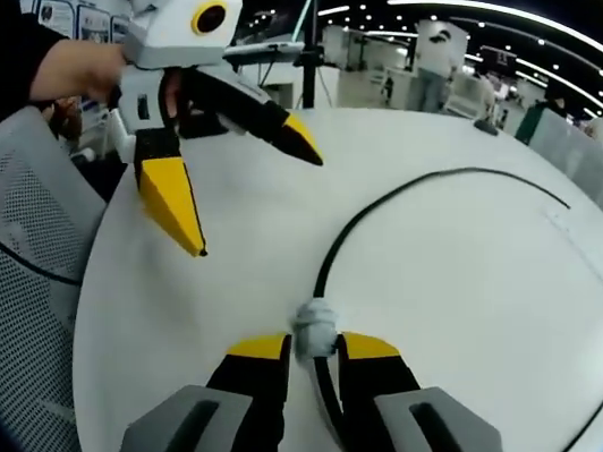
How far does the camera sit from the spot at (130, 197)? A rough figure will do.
Estimated at 22 centimetres.

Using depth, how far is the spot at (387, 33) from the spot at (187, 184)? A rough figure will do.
About 628 centimetres apart.

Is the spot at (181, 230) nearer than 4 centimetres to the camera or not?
nope

